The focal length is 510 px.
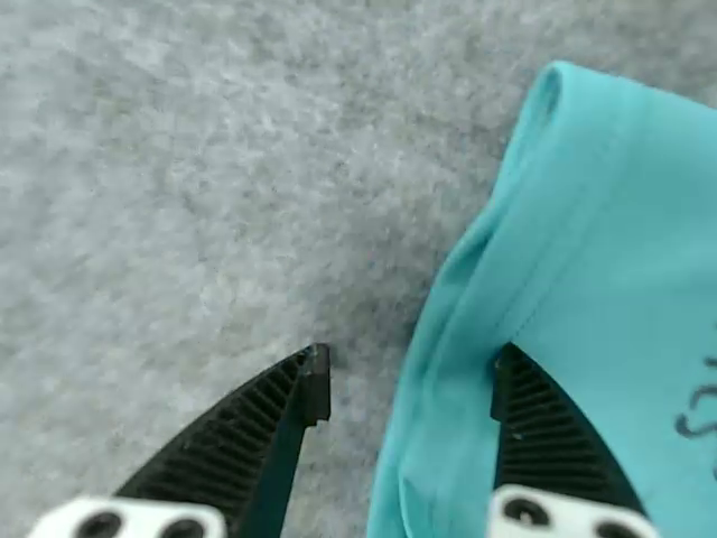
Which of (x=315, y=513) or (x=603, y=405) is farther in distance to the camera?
(x=315, y=513)

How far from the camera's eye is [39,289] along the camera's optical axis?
11.9cm

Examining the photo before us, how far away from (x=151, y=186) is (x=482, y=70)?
73 millimetres

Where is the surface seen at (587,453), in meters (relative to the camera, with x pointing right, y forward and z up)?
(0.040, 0.086, -0.032)

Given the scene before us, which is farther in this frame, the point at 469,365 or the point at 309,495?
the point at 309,495

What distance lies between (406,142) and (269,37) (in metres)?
0.034

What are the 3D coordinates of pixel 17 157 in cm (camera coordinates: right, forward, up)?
(-7.0, 10.9, 2.3)

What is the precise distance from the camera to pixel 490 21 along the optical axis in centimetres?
9.9

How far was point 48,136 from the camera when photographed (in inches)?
4.22

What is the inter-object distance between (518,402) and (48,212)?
10.7cm

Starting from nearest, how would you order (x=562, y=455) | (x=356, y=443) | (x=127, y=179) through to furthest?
1. (x=562, y=455)
2. (x=127, y=179)
3. (x=356, y=443)

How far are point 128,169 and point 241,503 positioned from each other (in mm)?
71

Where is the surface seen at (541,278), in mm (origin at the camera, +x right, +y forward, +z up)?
(42, 110, -3)

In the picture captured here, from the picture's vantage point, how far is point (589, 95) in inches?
3.85

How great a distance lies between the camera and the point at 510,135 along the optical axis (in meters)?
0.105

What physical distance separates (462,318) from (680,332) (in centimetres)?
4.8

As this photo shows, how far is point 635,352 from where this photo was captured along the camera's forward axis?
4.50 inches

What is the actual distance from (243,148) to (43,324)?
0.066m

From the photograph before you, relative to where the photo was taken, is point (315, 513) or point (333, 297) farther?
point (315, 513)

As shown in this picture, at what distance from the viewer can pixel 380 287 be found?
0.118 meters

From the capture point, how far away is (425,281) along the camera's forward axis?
4.63 inches

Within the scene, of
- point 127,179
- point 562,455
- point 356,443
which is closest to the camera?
point 562,455

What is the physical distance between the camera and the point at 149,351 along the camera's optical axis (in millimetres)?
125
